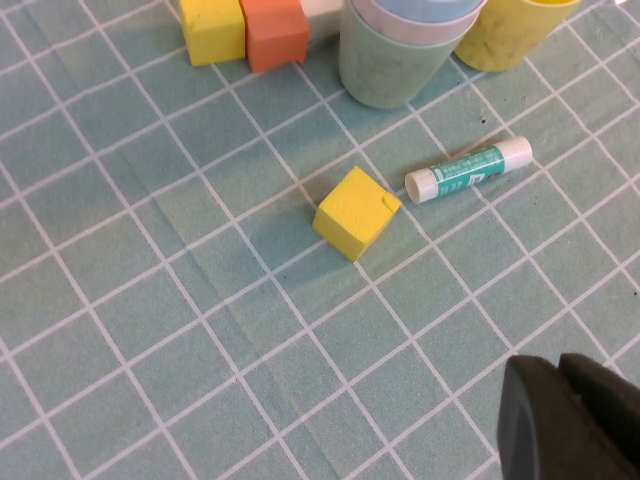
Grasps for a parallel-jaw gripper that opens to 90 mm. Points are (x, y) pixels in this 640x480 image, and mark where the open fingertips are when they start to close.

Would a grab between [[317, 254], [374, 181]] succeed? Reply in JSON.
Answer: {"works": true}

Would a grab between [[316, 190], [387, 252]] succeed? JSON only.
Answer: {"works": true}

